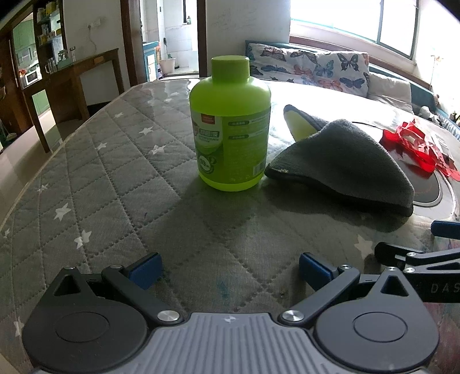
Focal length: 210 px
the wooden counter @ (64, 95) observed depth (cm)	169.0
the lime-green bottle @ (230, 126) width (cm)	6.4
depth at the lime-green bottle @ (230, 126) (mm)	152
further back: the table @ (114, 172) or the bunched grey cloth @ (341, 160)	table
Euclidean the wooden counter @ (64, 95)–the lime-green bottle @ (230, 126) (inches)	109.2
